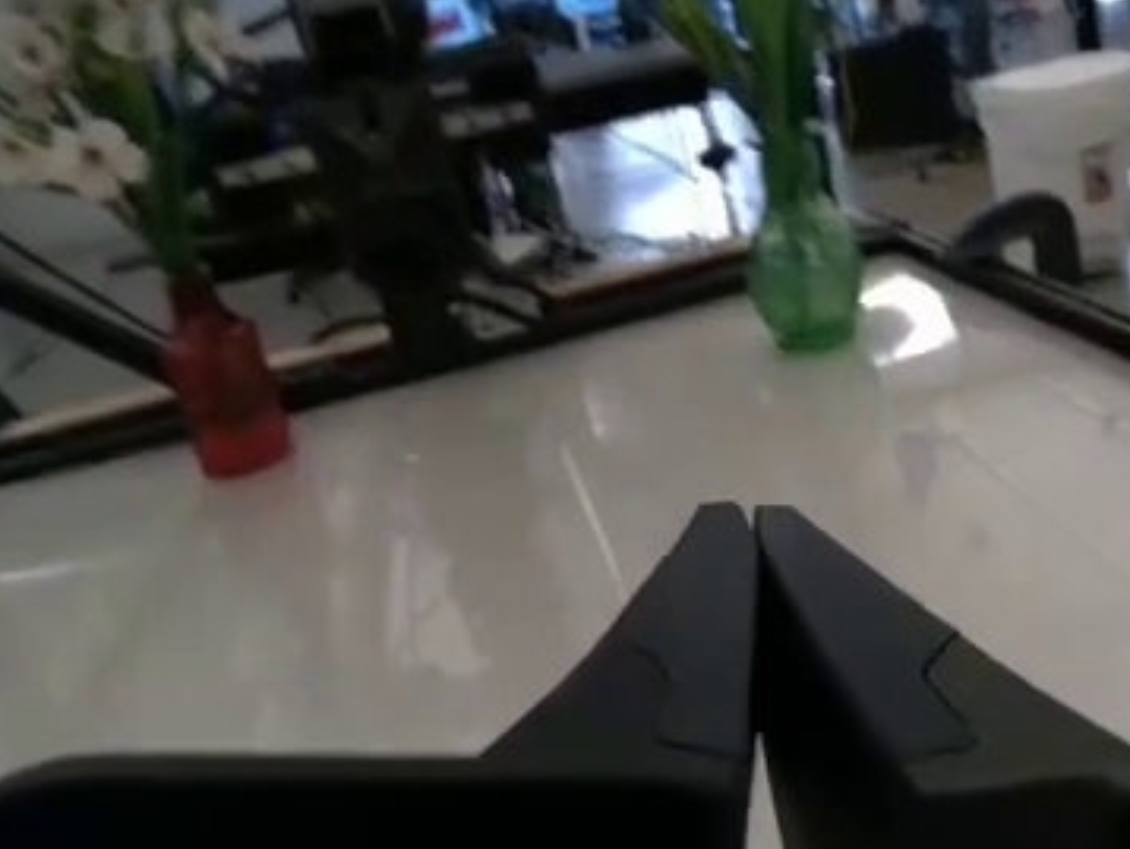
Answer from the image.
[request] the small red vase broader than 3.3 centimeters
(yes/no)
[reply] Yes.
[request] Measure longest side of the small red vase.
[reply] 12.4 centimeters.
